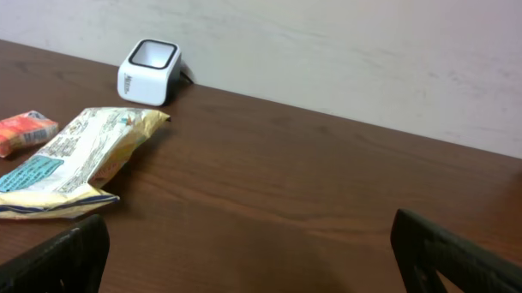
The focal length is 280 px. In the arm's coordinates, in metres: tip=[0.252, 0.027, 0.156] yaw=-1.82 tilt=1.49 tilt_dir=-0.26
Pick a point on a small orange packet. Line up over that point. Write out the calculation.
Small orange packet: at (12, 132)
Where the gripper would land: below the picture
Gap right in the picture ≈ -0.259 m
Gap up in the picture ≈ 0.214 m
Picture right, in the arm's axes = (cos(yaw), sin(yaw)) = (cos(-1.82), sin(-1.82)) = (-0.247, -0.969)
Picture up, in the arm's axes = (-sin(yaw), cos(yaw)) = (0.969, -0.247)
Move = gap right × picture right + gap up × picture up = -0.259 × (-0.247, -0.969) + 0.214 × (0.969, -0.247) = (0.271, 0.198) m
New position = tip + move = (0.252, 0.027) + (0.271, 0.198) = (0.523, 0.225) m
Distance to move = √(0.271² + 0.198²) = 0.336 m
Lined up to begin with (within 0.02 m)? 0.336 ≥ 0.02, so no
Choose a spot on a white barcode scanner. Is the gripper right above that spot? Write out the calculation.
White barcode scanner: at (149, 72)
Where the gripper would land: below the picture
Gap right in the picture ≈ -0.158 m
Gap up in the picture ≈ 0.406 m
Picture right, in the arm's axes = (cos(yaw), sin(yaw)) = (cos(-1.82), sin(-1.82)) = (-0.247, -0.969)
Picture up, in the arm's axes = (-sin(yaw), cos(yaw)) = (0.969, -0.247)
Move = gap right × picture right + gap up × picture up = -0.158 × (-0.247, -0.969) + 0.406 × (0.969, -0.247) = (0.432, 0.053) m
New position = tip + move = (0.252, 0.027) + (0.432, 0.053) = (0.684, 0.080) m
Distance to move = √(0.432² + 0.053²) = 0.435 m
Lined up (within 0.02 m)? 0.435 ≥ 0.02, so no
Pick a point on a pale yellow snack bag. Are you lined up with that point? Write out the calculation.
Pale yellow snack bag: at (63, 159)
Where the gripper would land: below the picture
Gap right in the picture ≈ -0.181 m
Gap up in the picture ≈ 0.180 m
Picture right, in the arm's axes = (cos(yaw), sin(yaw)) = (cos(-1.82), sin(-1.82)) = (-0.247, -0.969)
Picture up, in the arm's axes = (-sin(yaw), cos(yaw)) = (0.969, -0.247)
Move = gap right × picture right + gap up × picture up = -0.181 × (-0.247, -0.969) + 0.180 × (0.969, -0.247) = (0.219, 0.131) m
New position = tip + move = (0.252, 0.027) + (0.219, 0.131) = (0.471, 0.158) m
Distance to move = √(0.219² + 0.131²) = 0.255 m
Lined up (within 0.02 m)? 0.255 ≥ 0.02, so no
